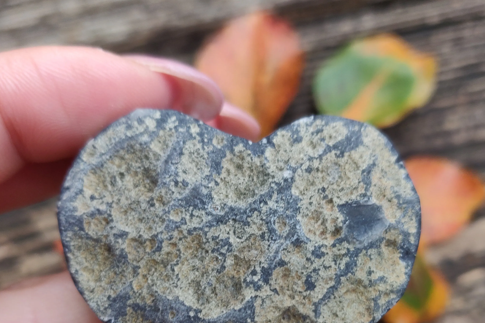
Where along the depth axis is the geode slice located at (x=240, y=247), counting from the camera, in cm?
12.1 cm
